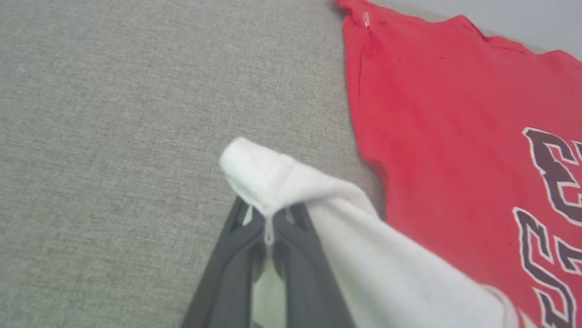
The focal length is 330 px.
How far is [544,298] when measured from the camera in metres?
0.17

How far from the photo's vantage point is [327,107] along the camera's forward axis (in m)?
0.22

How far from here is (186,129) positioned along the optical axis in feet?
0.60

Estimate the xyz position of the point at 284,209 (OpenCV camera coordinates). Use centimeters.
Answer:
(-0.2, 1.2, 8.5)

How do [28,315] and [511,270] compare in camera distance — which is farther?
[511,270]

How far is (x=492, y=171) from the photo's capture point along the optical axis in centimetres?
22.2

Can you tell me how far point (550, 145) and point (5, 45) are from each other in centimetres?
38.9

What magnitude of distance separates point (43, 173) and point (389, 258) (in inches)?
6.14

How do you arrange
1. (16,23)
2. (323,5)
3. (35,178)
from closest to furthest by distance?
1. (35,178)
2. (16,23)
3. (323,5)

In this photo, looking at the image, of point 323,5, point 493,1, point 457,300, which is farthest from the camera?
point 493,1

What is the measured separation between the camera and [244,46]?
0.783 feet

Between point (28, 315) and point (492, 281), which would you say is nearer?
point (28, 315)

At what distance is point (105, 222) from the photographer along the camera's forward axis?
144 millimetres

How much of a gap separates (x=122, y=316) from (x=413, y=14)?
0.38m

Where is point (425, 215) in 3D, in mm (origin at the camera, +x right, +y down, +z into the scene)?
(76, 29, 187)

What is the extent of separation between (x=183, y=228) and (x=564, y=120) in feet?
1.07

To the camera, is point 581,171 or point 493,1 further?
point 493,1

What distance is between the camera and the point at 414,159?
208 mm

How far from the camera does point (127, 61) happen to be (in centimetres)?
20.1

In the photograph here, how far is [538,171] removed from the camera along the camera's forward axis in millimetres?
233

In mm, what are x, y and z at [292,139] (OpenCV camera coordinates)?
(1, -15, 196)

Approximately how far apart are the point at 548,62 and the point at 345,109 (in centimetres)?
29.1

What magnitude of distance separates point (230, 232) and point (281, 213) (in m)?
0.01
